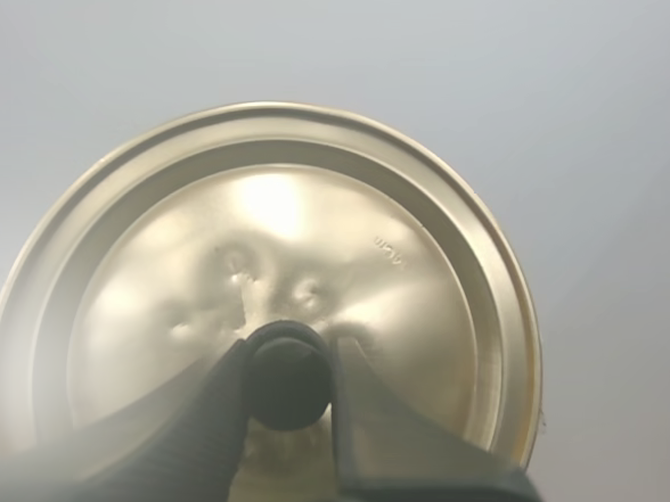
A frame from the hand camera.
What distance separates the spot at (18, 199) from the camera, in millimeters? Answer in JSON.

{"estimate_mm": 369}

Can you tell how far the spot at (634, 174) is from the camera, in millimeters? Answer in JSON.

{"estimate_mm": 459}

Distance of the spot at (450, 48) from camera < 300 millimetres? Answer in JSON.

{"estimate": false}

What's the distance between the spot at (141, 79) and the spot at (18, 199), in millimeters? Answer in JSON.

{"estimate_mm": 145}

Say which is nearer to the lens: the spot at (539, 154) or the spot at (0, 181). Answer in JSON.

{"estimate": "spot at (0, 181)"}

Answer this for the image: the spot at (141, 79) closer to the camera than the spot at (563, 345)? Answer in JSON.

{"estimate": true}

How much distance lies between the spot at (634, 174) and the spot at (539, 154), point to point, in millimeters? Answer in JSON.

{"estimate_mm": 115}

